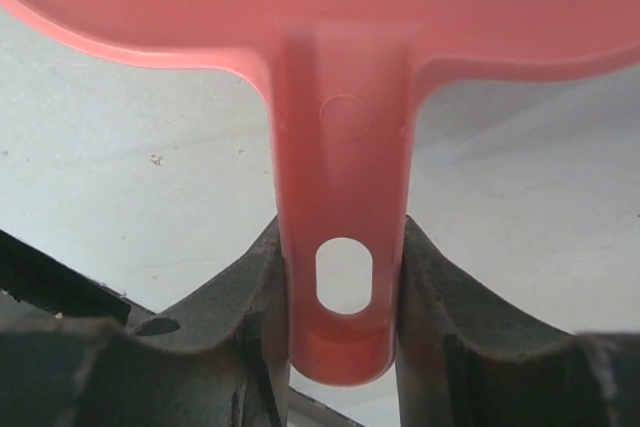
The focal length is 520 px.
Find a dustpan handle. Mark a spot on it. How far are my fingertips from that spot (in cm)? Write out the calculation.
Where the fingertips would meet: at (345, 222), depth ~ 14.9 cm
Dustpan handle: at (341, 104), depth ~ 9.7 cm
Forward = object depth - fingertip depth = 9.7 - 14.9 = -5.2 cm
Right of the fingertips ~ 0.0 cm
Down from the fingertips ~ -2.8 cm
Straight-line distance = sqrt(forward**2 + right**2 + down**2) = sqrt((-5.2)**2 + 0.0**2 + (-2.8)**2) = 5.9 cm
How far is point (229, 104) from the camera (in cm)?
14.6
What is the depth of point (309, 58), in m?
0.094
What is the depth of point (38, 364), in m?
0.033
